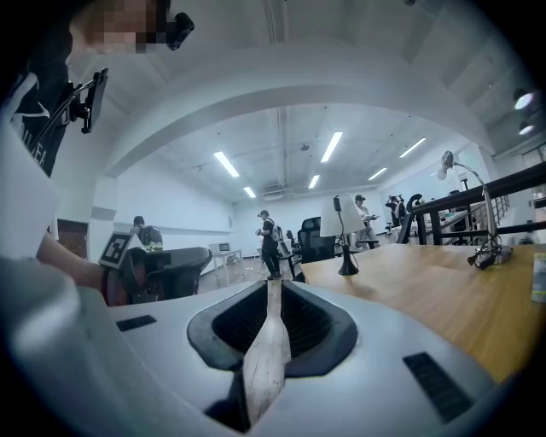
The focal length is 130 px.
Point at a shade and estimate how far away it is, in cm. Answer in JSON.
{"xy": [330, 224], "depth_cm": 54.0}
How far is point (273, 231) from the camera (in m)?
2.756
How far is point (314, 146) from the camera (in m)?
3.774
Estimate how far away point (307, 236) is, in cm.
169.4
